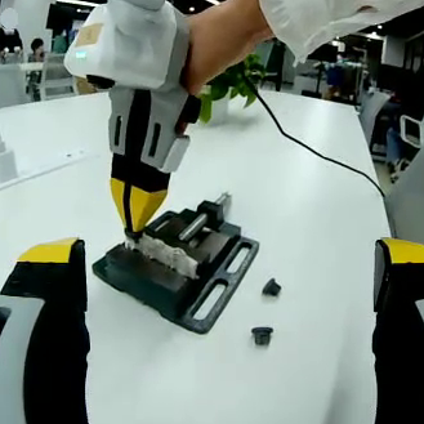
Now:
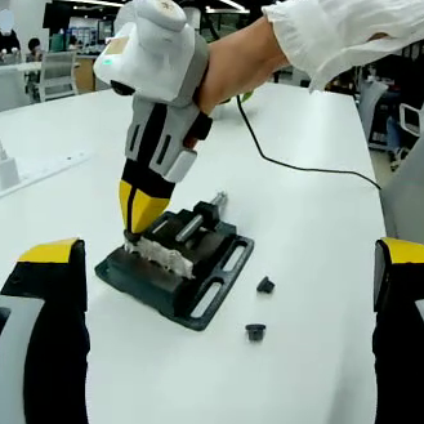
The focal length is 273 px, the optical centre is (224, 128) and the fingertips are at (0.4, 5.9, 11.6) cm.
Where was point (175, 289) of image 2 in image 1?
[178, 289]
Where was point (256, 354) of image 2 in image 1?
[261, 357]
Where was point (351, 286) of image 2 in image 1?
[353, 290]
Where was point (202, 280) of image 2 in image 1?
[206, 281]
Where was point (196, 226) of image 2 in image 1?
[200, 225]
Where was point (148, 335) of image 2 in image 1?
[150, 336]
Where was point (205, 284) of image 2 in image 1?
[209, 285]
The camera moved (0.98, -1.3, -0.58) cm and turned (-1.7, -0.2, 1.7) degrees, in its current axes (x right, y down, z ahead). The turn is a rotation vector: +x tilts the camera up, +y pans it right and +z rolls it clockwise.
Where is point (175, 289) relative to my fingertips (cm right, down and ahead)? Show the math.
In image 1: (178, 289)
Lens distortion: too large to triangulate
Depth by eye ≈ 20.3 cm
Right of the camera ≈ -4.2 cm
Down from the camera ≈ 14.0 cm
Offset = (right, down, depth) − fingertips = (-4.2, 14.0, 20.3) − (0.4, 5.9, 11.6) = (-4.6, 8.1, 8.7) cm
Between the fingers? no
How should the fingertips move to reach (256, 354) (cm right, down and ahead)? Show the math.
In image 1: (261, 357)
Lens distortion: too large to triangulate
Depth by eye ≈ 17.7 cm
Right of the camera ≈ 2.8 cm
Down from the camera ≈ 19.9 cm
Offset = (right, down, depth) − fingertips = (2.8, 19.9, 17.7) − (0.4, 5.9, 11.6) = (2.4, 14.0, 6.1) cm
Between the fingers? no
